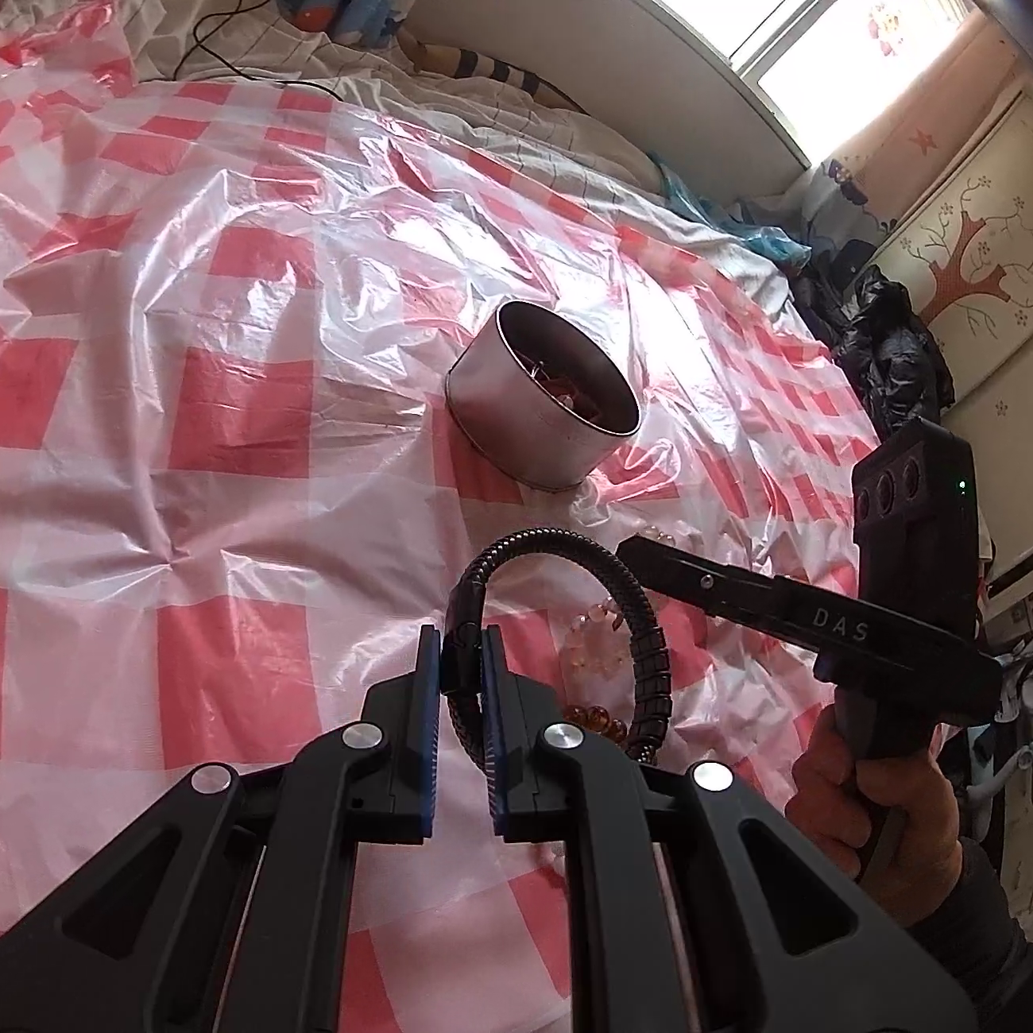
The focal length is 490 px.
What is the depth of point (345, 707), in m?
0.152
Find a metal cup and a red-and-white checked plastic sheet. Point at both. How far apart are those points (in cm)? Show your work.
Metal cup: pixel (537, 396), depth ≈ 21.2 cm
Red-and-white checked plastic sheet: pixel (153, 489), depth ≈ 15.4 cm
Gap across the image ≈ 15.2 cm
Depth gap = 21.2 - 15.4 = 5.8 cm
Straight-line distance = sqrt(gap across the image^2 + depth gap^2) = sqrt(15.2^2 + 5.8^2) = 16.3 cm
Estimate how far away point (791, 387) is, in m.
0.641
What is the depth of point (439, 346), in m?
0.263
